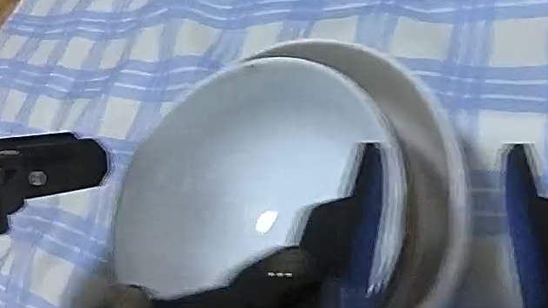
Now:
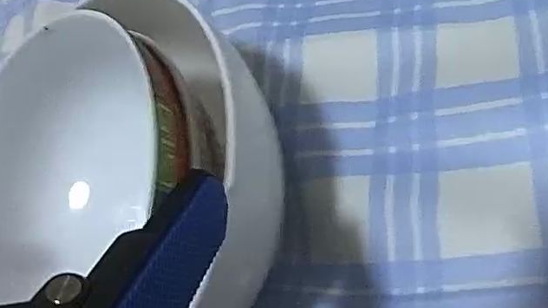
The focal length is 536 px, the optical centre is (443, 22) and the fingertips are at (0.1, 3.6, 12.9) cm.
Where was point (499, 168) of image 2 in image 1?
out of view
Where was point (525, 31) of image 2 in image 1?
out of view
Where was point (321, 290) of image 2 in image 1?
out of view
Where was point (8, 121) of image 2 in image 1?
[189, 139]
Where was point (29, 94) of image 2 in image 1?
[218, 119]
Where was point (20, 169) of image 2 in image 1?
[188, 186]
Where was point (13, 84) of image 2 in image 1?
[205, 108]
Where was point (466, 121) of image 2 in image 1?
out of view
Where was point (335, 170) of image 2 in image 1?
[501, 229]
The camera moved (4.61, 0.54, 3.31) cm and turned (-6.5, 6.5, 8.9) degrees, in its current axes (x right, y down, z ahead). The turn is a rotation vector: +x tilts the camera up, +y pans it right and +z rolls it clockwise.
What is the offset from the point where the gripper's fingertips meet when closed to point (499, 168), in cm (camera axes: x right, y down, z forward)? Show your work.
Same point in image 1: out of view, so can't triangulate
Depth by eye ≈ 15.6 cm
Right of the camera ≈ 1.7 cm
Down from the camera ≈ 4.4 cm
From the fingertips = (right, down, depth) − fingertips = (1.7, 4.4, 15.6) − (0.1, 3.6, 12.9) = (1.6, 0.8, 2.7) cm
Between the fingers? no
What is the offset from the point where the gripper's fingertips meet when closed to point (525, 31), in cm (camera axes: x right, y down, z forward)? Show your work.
Same point in image 1: out of view, so can't triangulate
Depth by eye ≈ 18.2 cm
Right of the camera = (x − centre x) × depth / focal length = (525 − 443) × 18.2 / 536 = 2.8 cm
Down from the camera = (y − centre y) × depth / focal length = (31 − 22) × 18.2 / 536 = 0.3 cm
From the fingertips = (right, down, depth) − fingertips = (2.8, 0.3, 18.2) − (0.1, 3.6, 12.9) = (2.7, -3.3, 5.3) cm
Between the fingers? no
